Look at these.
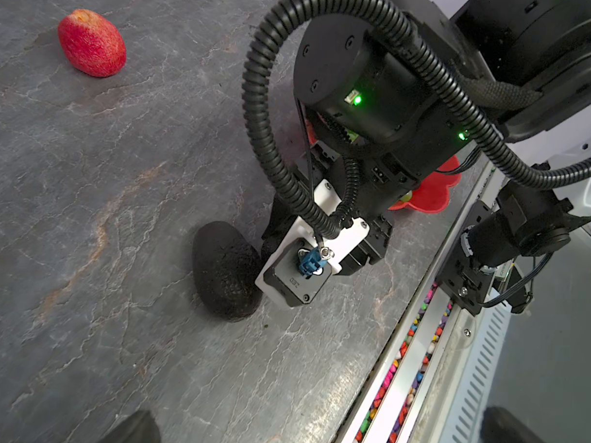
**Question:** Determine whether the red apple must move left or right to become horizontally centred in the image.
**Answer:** Right

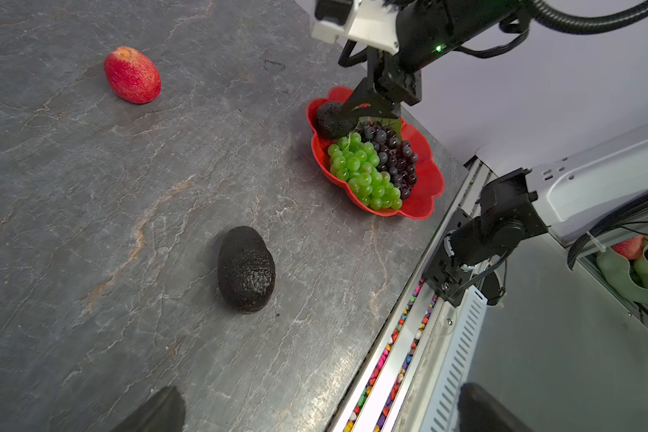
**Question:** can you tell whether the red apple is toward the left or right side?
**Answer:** Left

